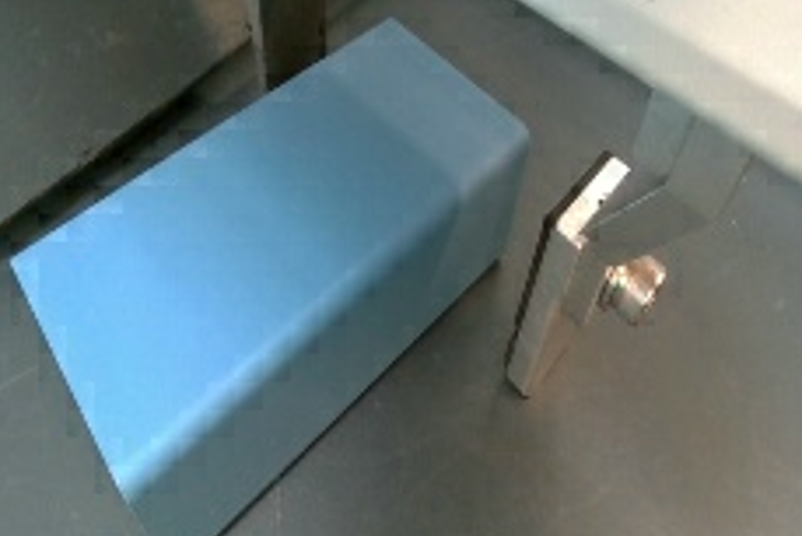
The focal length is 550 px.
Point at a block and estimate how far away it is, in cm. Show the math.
Location: (218, 313)
Edges: (88, 422), (460, 76)
Size in pixels = √((460 - 88)² + (422 - 76)²) = 508 px
Actual size ≈ 9.9 cm
Distance = focal length · actual size / size in pixels = 550 · 9.9 / 508 = 10.7 cm
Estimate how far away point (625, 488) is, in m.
0.119
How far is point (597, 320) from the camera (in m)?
0.139
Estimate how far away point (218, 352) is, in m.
0.096
